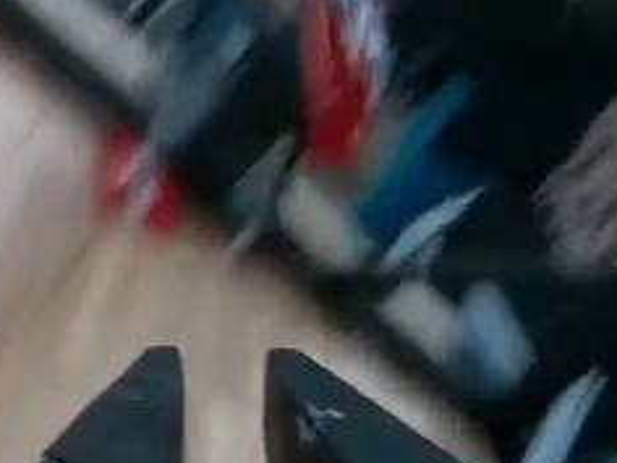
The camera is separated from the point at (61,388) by 42.4 cm.
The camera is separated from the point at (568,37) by 28.5 cm.
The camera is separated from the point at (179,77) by 78.8 cm.
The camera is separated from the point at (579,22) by 28.1 cm.
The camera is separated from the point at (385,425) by 8.3 cm.
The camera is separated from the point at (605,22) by 28.1 cm.
